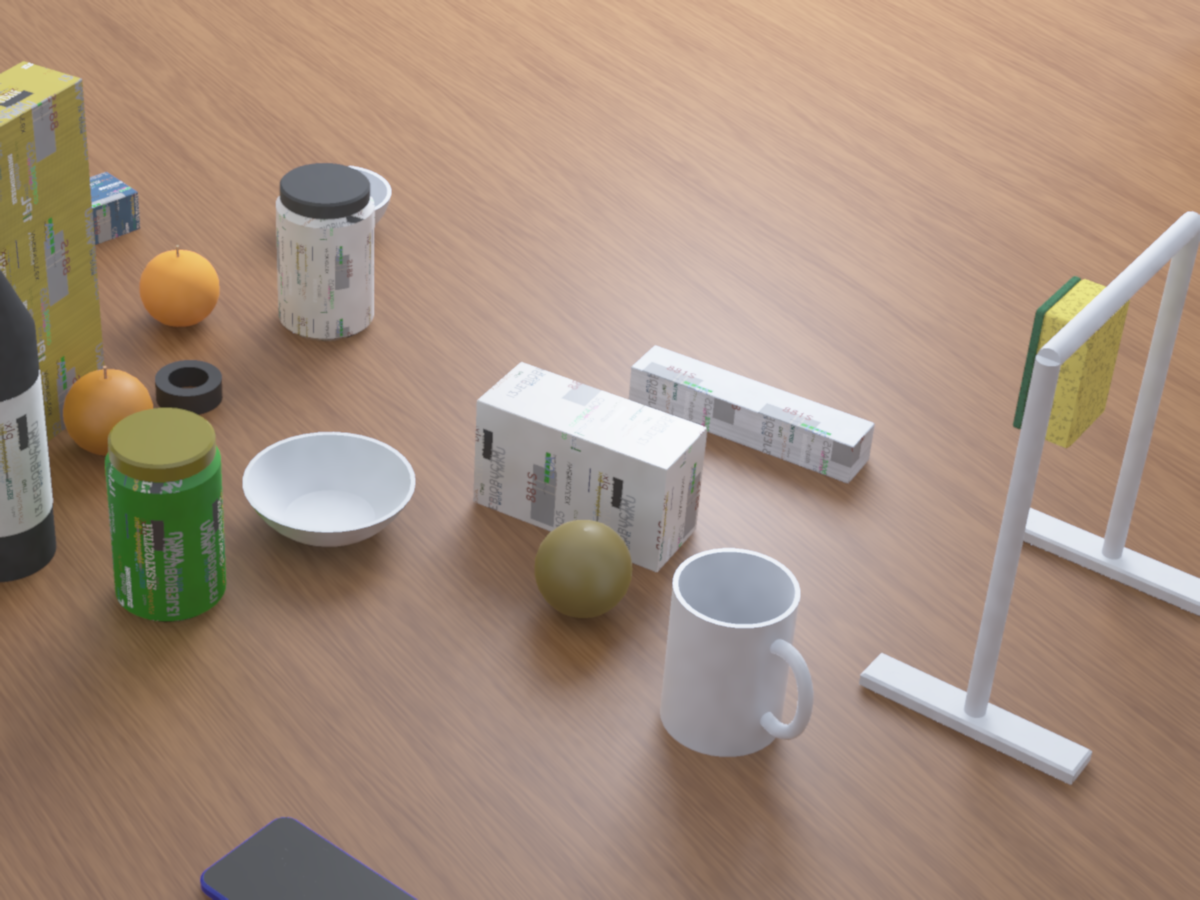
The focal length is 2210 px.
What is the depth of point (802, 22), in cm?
244.6
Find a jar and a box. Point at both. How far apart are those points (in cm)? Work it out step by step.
Jar: pixel (166, 514), depth ≈ 147.3 cm
Box: pixel (588, 462), depth ≈ 159.4 cm
Difference in the image plane ≈ 28.3 cm
Depth difference = 159.4 - 147.3 = 12.1 cm
Distance = √(difference in the image plane² + depth difference²) = √(28.3² + 12.1²) = 30.8 cm
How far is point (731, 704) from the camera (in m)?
1.429
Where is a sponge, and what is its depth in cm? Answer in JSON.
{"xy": [1079, 368], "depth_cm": 140.2}
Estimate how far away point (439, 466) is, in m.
1.706
